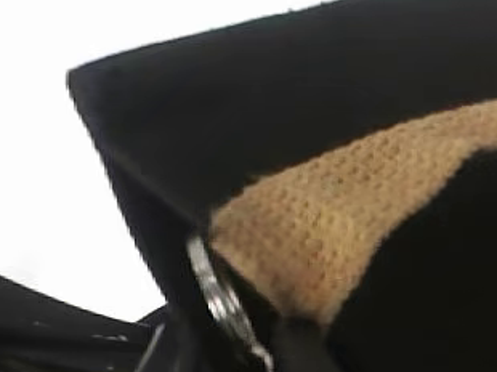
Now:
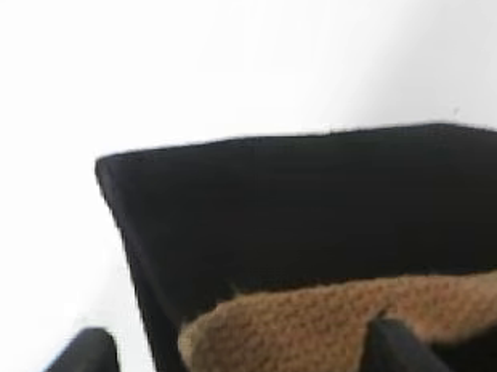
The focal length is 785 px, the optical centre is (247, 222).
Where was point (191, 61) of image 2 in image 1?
out of view
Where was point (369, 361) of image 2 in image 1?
on the gripper
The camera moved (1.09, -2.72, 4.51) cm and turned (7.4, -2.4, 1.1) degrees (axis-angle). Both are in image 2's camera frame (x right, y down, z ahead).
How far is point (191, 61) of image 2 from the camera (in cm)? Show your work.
Match in image 1: out of view, so can't triangulate
Depth: about 41.4 cm
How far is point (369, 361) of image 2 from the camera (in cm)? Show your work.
Match in image 1: it moves with the camera, so can't triangulate
Depth: about 11.1 cm
